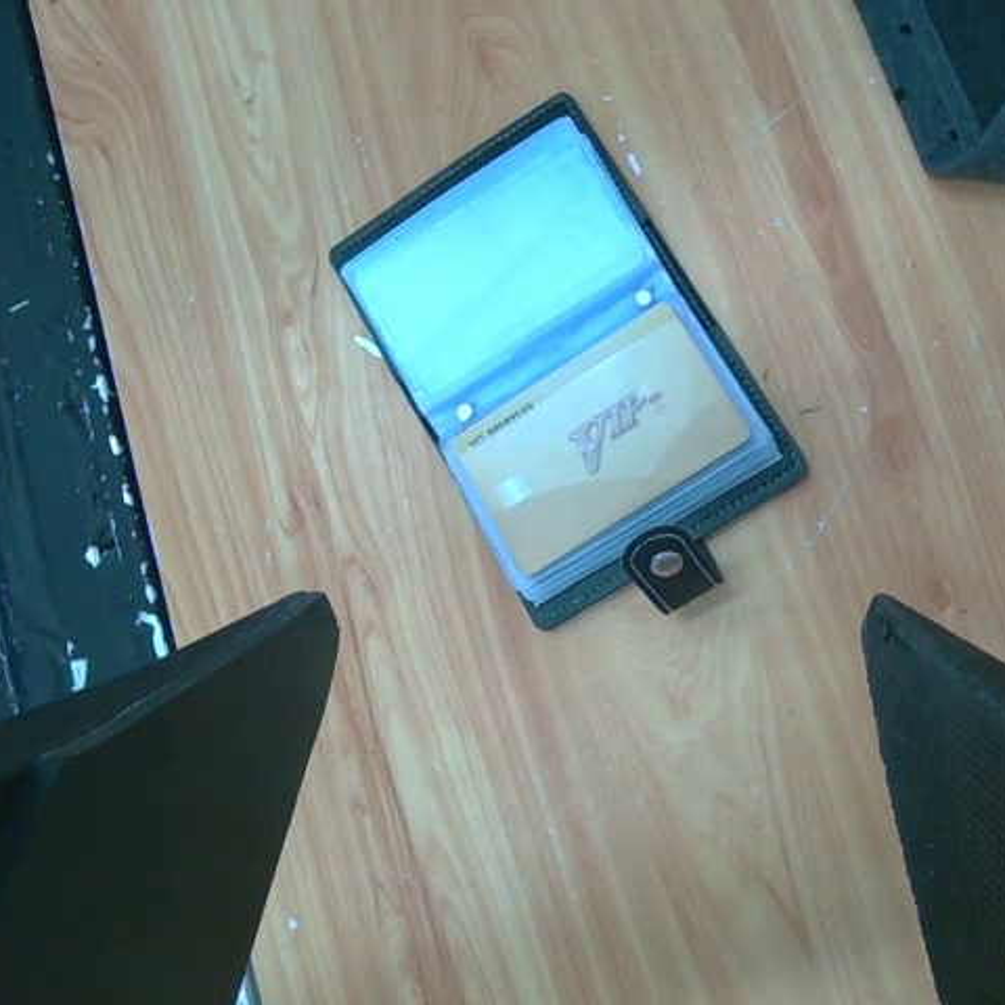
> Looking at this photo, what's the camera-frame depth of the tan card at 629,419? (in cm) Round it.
29
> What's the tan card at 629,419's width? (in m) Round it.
0.05
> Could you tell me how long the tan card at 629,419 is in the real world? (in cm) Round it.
8
